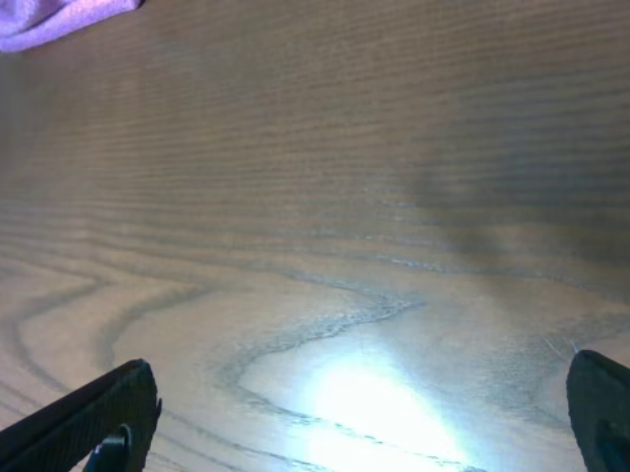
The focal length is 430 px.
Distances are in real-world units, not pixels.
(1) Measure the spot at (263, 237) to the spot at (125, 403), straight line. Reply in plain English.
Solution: Straight line: 135 millimetres.
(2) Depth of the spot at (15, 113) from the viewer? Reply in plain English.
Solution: Close to 335 millimetres.
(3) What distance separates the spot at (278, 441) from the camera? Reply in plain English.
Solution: 205 millimetres, roughly.
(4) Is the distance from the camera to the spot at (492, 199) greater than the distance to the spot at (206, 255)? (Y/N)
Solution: N.
